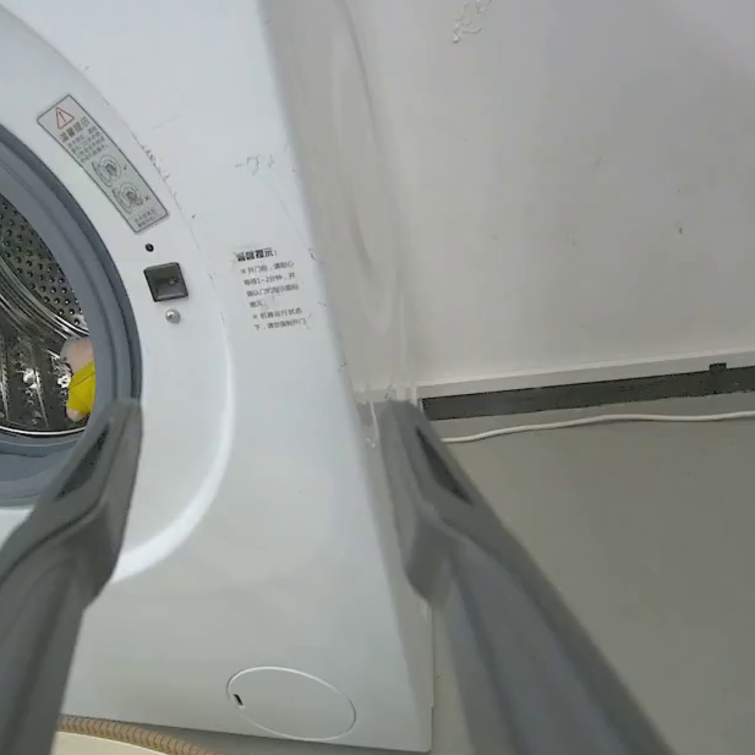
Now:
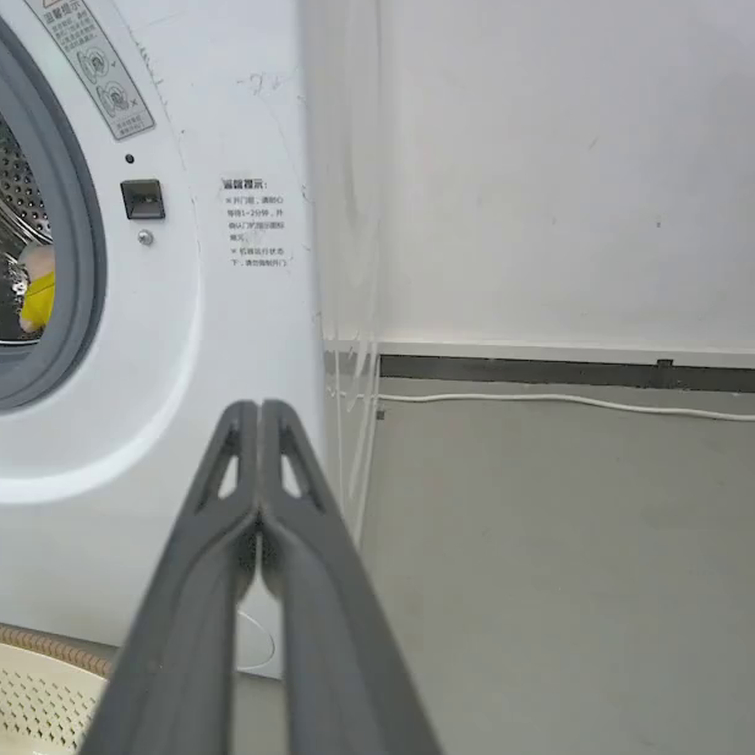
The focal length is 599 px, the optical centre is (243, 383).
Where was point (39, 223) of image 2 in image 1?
[76, 318]
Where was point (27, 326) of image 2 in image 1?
[74, 415]
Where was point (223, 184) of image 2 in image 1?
[236, 257]
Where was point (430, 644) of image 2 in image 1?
hidden
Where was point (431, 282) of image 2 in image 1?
[461, 320]
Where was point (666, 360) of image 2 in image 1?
[718, 364]
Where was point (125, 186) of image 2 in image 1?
[148, 272]
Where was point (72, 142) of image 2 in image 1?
[96, 240]
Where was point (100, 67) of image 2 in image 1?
[114, 172]
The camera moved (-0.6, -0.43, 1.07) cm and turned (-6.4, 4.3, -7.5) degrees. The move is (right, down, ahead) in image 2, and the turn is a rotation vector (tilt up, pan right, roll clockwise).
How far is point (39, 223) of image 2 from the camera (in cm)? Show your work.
Match in image 1: (76, 318)
Lens distortion: small
Without the rotation = (76, 318) rotated by (6.4, -4.3, 7.5) degrees = (37, 221)
Parallax in x = 37 - 39 = -2 px, too small to triangulate
Estimated depth ≈ 64.1 cm
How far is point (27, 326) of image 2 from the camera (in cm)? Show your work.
Match in image 1: (74, 415)
Lens distortion: small
Without the rotation = (74, 415) rotated by (6.4, -4.3, 7.5) degrees = (26, 322)
Parallax in y = 322 - 326 = -4 px, too small to triangulate
Estimated depth ≈ 62.1 cm
